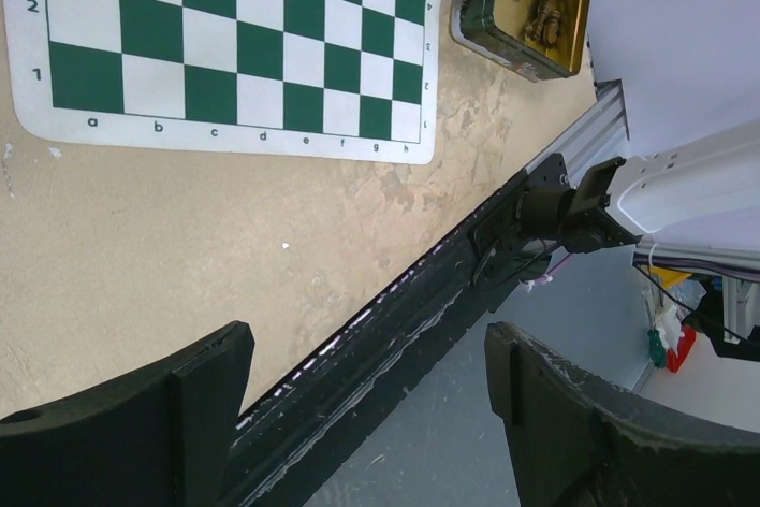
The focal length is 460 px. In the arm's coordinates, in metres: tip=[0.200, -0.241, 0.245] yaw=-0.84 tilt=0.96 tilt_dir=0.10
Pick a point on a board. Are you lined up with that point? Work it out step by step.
Board: pixel (260, 72)
Where the gripper would land if lowered vertically: (172, 261)
Gap right in the picture ~ 0.065 m
Gap up in the picture ~ 0.139 m
Picture right, in the arm's axes = (cos(yaw), sin(yaw)) = (cos(-0.84), sin(-0.84)) = (0.667, -0.745)
Picture up, in the arm's axes = (-sin(yaw), cos(yaw)) = (0.745, 0.667)
Move = gap right * picture right + gap up * picture up = 0.065 * (0.667, -0.745) + 0.139 * (0.745, 0.667) = (0.147, 0.044) m
Target = tip + move = (0.200, -0.241) + (0.147, 0.044) = (0.347, -0.197) m
Length of the move = sqrt(0.147**2 + 0.044**2) = 0.153 m
Lined up (within 0.02 m)? 0.153 >= 0.02, so no
